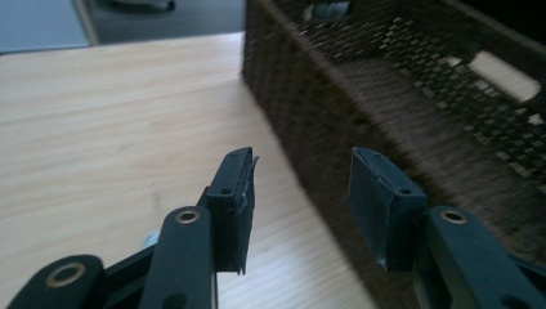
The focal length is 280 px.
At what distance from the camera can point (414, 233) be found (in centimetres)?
7.4

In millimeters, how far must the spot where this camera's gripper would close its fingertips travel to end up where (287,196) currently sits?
162

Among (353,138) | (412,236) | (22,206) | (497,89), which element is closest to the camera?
(412,236)

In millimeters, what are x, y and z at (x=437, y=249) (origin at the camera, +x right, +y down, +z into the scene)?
(36, 21, 62)

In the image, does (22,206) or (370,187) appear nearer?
(370,187)

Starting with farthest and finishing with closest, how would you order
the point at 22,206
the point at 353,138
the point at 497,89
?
the point at 497,89 → the point at 22,206 → the point at 353,138

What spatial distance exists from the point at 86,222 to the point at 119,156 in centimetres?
7.2

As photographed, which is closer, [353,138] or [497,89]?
[353,138]

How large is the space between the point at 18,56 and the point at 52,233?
0.281m

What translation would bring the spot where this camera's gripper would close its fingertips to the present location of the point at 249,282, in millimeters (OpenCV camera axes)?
(-28, 91, 101)

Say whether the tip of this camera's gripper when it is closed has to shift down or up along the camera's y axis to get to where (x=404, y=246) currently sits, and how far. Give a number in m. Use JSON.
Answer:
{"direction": "down", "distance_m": 0.018}

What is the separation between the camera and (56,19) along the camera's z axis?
118.7 cm

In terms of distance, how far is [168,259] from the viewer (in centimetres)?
5.5

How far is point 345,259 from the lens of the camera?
23.7 cm

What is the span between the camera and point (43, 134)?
281 mm

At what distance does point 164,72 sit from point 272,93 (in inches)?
6.58

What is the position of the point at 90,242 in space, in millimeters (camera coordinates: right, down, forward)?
(-144, 69, 218)

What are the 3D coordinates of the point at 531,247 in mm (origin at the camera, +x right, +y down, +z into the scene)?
(242, 88, 261)

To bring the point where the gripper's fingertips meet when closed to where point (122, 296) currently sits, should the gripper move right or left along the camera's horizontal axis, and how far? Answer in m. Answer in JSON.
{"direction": "left", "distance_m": 0.042}

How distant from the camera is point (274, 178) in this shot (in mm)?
284

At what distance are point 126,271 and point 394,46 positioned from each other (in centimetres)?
46.8

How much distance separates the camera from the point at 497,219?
277mm

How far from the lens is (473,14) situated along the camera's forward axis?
33.8 cm

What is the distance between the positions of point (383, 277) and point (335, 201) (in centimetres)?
6.7

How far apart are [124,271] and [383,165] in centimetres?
7.6

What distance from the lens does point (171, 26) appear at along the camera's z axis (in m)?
1.632

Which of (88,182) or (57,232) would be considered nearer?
(57,232)
